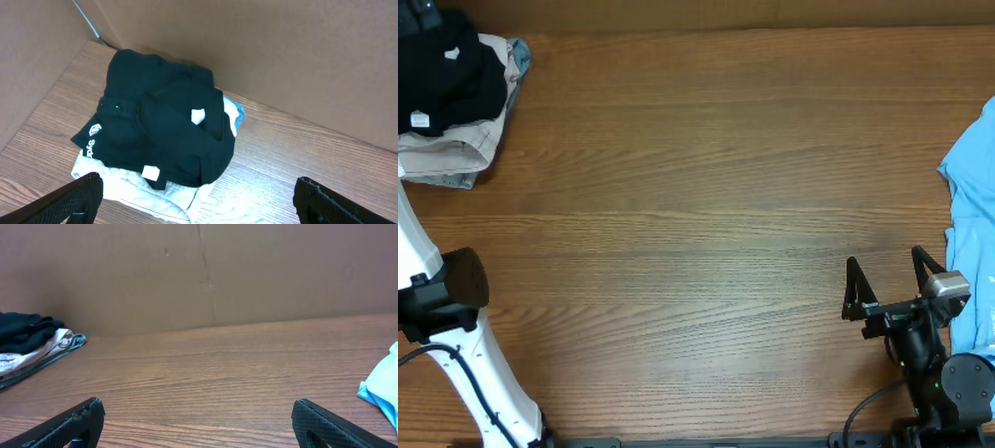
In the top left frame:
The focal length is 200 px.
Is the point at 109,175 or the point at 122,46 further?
the point at 122,46

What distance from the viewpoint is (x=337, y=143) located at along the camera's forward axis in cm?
48.9

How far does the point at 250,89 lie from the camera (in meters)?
0.47

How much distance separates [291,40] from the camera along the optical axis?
0.948 feet

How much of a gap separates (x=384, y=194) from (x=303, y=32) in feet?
1.45

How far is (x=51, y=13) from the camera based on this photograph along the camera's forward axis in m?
0.42

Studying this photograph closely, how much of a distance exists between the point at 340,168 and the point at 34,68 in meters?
0.72

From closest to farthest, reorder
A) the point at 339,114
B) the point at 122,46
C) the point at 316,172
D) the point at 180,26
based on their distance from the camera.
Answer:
1. the point at 180,26
2. the point at 339,114
3. the point at 316,172
4. the point at 122,46

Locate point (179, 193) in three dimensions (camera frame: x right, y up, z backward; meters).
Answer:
(-0.034, -0.137, -0.342)

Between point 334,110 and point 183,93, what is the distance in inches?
12.31

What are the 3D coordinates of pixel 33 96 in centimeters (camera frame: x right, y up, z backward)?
(-38.0, 3.6, -45.7)

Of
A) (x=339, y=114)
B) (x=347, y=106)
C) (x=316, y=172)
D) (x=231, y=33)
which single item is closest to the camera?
(x=231, y=33)

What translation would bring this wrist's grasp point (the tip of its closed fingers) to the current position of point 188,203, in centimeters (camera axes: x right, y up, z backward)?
(-1.7, -12.1, -24.5)

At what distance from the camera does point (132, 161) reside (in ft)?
1.10

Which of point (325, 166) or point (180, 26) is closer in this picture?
point (180, 26)

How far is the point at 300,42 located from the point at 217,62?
167mm

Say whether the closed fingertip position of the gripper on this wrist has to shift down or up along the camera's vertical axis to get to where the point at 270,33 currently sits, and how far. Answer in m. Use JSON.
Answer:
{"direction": "up", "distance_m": 0.148}

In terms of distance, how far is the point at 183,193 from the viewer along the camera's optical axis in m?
0.34

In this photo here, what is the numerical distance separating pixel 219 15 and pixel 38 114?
1.543 ft

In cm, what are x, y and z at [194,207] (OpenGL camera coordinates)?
(-0.8, -16.6, -35.3)

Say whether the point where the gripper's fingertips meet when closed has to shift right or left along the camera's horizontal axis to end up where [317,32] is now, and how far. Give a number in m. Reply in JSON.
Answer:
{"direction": "right", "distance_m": 0.154}

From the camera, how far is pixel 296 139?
487mm

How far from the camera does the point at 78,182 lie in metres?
0.08

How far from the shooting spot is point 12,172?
16.65 inches

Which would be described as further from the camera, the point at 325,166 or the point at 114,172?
the point at 325,166

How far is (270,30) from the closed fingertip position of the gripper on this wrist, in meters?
0.26

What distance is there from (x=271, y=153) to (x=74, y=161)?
44.5cm
